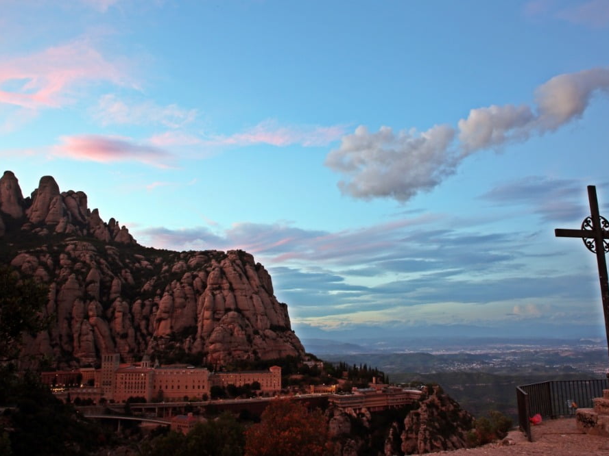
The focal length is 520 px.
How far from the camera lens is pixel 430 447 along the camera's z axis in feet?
261

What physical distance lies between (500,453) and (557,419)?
6.67 metres

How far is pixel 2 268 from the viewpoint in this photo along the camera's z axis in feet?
60.2

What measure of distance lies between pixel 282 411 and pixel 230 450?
43.5 ft

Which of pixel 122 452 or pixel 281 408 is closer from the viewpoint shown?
pixel 281 408

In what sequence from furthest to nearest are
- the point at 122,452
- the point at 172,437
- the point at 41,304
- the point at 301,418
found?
the point at 122,452 > the point at 172,437 > the point at 301,418 > the point at 41,304

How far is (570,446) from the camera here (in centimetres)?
1386

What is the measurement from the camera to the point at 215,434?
1442 inches

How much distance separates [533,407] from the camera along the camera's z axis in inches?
708

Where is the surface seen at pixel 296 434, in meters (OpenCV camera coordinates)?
(-0.32, 8.44, 21.36)

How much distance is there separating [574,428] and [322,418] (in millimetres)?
11429

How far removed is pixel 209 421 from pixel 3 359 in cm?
2308

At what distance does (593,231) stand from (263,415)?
1540 cm

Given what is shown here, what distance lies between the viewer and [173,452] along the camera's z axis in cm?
3617

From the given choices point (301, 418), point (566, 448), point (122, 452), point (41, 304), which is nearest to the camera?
point (566, 448)

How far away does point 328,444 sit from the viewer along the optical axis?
23.1 m

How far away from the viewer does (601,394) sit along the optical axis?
1940cm

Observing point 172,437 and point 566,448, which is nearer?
point 566,448

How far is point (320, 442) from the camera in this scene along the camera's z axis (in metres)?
22.2

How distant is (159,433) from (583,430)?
244 feet

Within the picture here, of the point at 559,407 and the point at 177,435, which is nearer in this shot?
the point at 559,407

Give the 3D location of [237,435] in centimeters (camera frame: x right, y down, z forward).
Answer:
(-503, 1567, 3945)

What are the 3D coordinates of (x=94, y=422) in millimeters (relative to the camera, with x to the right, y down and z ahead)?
(-29668, 27528, 74118)
